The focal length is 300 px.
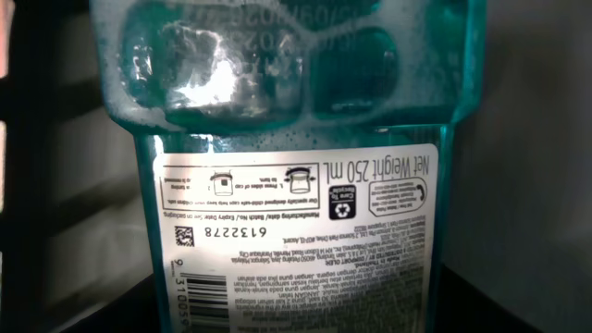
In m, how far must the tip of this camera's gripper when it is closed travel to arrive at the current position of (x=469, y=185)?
0.07

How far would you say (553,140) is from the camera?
4.30 inches

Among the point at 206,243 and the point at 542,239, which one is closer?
the point at 206,243

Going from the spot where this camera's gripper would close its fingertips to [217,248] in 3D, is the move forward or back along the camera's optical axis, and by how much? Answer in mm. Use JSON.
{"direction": "back", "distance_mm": 37}

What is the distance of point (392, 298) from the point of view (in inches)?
2.46

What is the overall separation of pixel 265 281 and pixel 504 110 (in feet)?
0.34

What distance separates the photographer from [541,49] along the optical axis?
0.10 m

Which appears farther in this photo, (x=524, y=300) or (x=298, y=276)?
(x=524, y=300)

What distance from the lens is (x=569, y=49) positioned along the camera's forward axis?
10.4 centimetres

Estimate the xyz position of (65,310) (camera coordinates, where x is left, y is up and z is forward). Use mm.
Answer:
(75, -46, 95)

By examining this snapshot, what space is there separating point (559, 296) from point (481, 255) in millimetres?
36

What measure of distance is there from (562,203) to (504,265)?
0.104 feet

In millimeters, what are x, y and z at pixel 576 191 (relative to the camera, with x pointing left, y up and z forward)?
(-105, -9, 112)

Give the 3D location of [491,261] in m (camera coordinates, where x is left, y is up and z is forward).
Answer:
(-0.075, -0.037, 0.116)

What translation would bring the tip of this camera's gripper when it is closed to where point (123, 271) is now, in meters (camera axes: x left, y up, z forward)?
(0.056, 0.000, 0.001)

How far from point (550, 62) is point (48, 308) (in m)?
0.19

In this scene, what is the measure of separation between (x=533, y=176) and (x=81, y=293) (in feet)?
0.53

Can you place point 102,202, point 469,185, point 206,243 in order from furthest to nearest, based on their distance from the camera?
point 469,185
point 102,202
point 206,243

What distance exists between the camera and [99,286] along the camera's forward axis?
9.7 cm

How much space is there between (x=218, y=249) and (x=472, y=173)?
3.82 inches

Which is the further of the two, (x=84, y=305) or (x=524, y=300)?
(x=524, y=300)

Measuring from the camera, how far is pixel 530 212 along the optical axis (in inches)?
4.45

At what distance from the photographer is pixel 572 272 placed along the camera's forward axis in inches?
4.57

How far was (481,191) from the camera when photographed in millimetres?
112

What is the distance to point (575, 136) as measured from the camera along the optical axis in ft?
0.36

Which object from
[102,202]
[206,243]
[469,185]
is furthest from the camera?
[469,185]

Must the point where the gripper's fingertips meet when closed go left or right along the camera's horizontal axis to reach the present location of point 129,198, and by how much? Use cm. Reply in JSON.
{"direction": "left", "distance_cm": 5.2}
